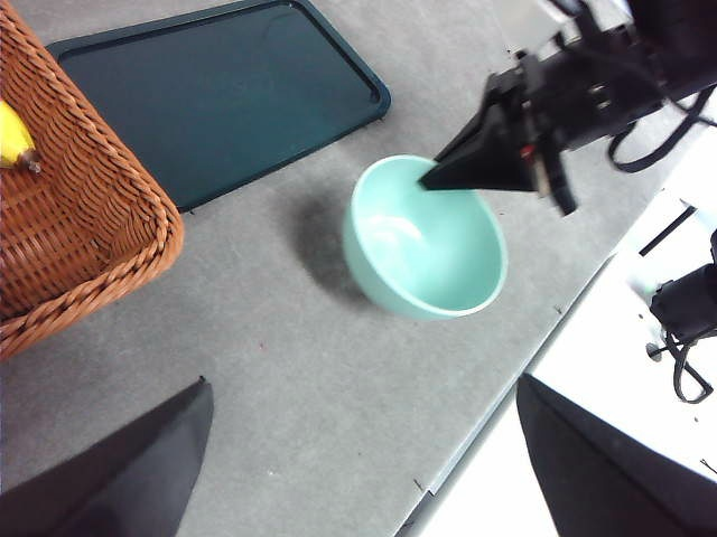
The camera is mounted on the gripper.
Distance from camera to point column 631, row 149 minus distance to point column 281, row 226: what is it? Use cm. Round it. 26 cm
Which one is farther, camera-wise: point column 371, row 247 or point column 385, row 149? point column 385, row 149
Camera distance of point column 53, row 96? Use cm. Round it. 30 cm
Please compare point column 661, row 329 and point column 175, row 488 and say which is nearer to the camera. point column 175, row 488
I want to know how far point column 631, row 149 is from point column 371, row 247. Use cm. Round it. 45 cm
Judging from the image, how far is point column 175, row 488 from point column 281, row 226? Use cm. Round it. 30 cm
